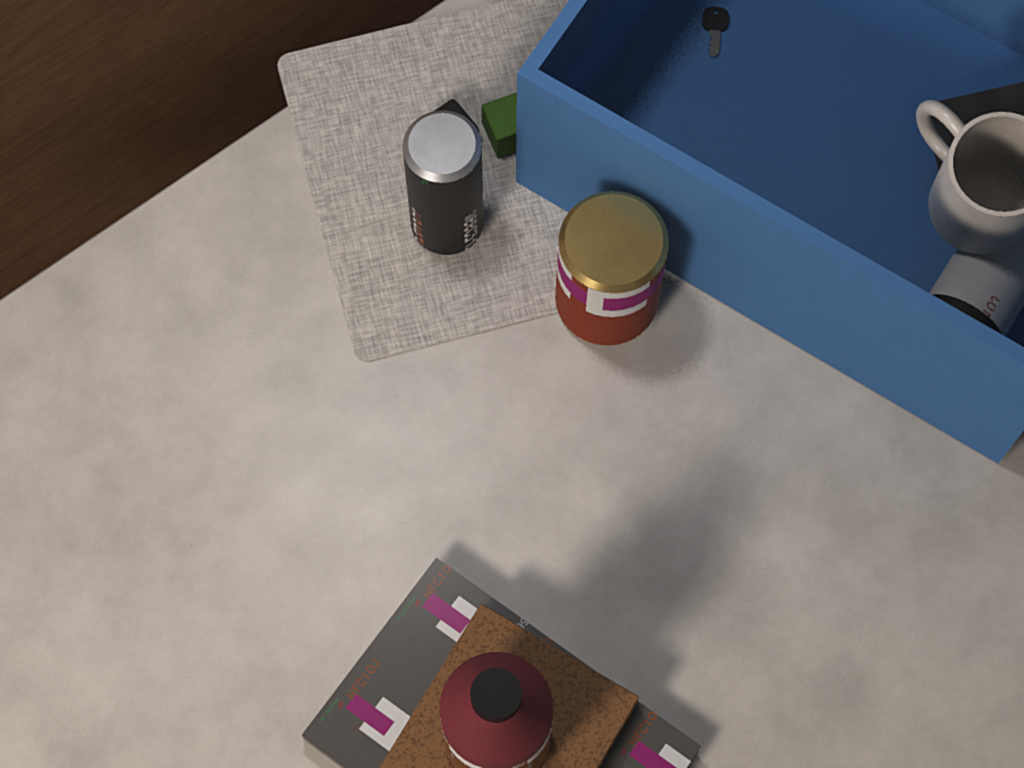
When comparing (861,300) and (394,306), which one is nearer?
(861,300)

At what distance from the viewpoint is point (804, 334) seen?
146.7 cm

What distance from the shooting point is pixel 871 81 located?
155.8cm

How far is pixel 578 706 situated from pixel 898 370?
0.317m

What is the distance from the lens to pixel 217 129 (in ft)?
7.649

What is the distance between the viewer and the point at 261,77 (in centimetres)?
230.1

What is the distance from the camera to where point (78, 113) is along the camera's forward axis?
6.915ft

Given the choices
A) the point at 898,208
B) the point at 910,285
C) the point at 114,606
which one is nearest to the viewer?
the point at 910,285

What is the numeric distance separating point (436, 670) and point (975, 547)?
15.04 inches

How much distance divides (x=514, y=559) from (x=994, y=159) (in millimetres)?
434

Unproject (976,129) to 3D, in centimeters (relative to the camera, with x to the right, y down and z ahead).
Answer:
(30.7, -16.8, 138.5)

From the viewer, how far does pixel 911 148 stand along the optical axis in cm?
154.0

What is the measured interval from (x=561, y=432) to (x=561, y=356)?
0.187 ft

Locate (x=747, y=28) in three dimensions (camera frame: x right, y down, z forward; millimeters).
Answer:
(177, -267, 1573)

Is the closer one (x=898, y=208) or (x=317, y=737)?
(x=317, y=737)

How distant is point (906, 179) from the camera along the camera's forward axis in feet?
5.027

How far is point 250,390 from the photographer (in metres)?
1.483
